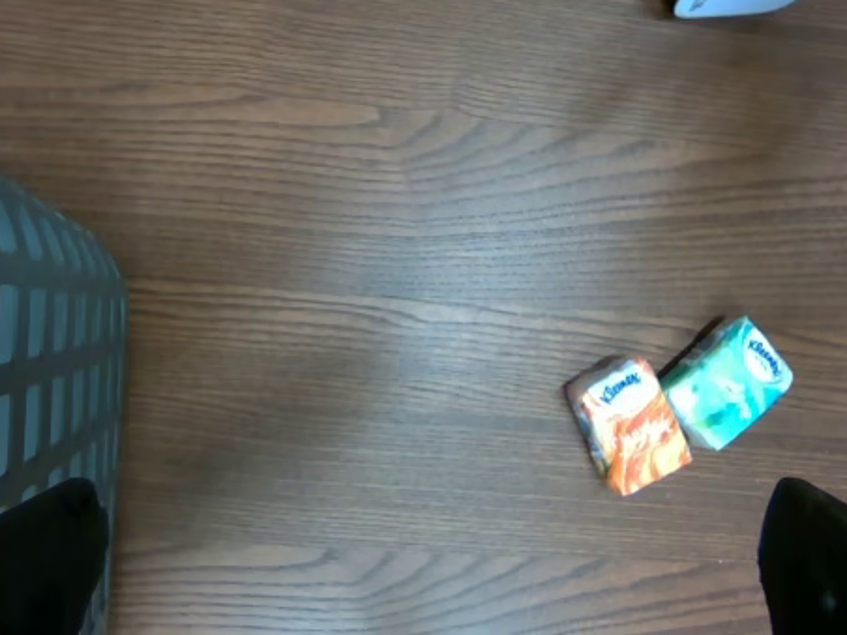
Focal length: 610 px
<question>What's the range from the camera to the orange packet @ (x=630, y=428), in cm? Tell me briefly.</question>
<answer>The orange packet @ (x=630, y=428) lies at roughly 37.5cm from the camera.</answer>
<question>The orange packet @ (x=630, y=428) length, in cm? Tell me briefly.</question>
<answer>The physical length of the orange packet @ (x=630, y=428) comes to roughly 7.8cm.</answer>
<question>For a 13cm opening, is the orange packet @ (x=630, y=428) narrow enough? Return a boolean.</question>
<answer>True</answer>
